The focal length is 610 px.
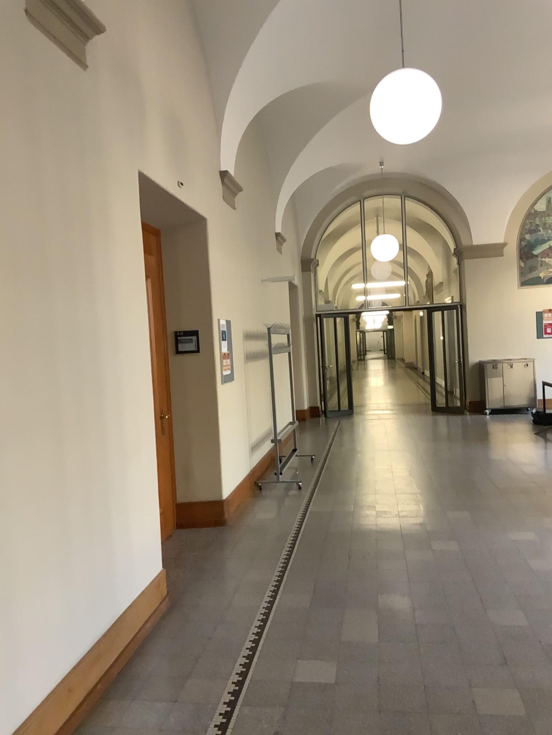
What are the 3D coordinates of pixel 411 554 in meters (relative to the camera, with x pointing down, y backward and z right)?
(1.38, -4.33, 0.96)

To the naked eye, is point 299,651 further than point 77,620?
Yes

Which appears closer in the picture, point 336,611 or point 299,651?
point 299,651

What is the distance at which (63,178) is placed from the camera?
2.77m

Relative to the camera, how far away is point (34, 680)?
239cm

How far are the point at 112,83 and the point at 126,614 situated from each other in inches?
113

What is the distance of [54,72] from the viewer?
2744 millimetres

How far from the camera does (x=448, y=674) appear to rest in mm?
2822

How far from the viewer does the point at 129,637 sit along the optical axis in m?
3.17

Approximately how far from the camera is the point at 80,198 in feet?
9.66

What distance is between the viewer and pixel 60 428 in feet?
8.65

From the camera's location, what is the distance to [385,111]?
4.15m

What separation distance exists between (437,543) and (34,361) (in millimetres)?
3275

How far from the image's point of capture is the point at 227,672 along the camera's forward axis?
2932mm

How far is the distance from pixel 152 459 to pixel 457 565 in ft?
7.00

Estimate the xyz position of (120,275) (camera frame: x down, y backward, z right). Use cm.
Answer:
(-46, -337, -85)

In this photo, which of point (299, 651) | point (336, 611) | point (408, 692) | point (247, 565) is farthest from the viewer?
point (247, 565)

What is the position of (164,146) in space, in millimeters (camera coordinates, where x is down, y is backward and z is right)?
(-1496, -4297, -778)

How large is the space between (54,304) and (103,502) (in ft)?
3.37

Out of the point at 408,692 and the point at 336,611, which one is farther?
the point at 336,611

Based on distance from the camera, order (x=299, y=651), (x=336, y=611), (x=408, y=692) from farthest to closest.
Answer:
(x=336, y=611) > (x=299, y=651) > (x=408, y=692)

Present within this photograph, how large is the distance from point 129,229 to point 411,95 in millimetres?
2090

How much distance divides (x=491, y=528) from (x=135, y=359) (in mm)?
3062
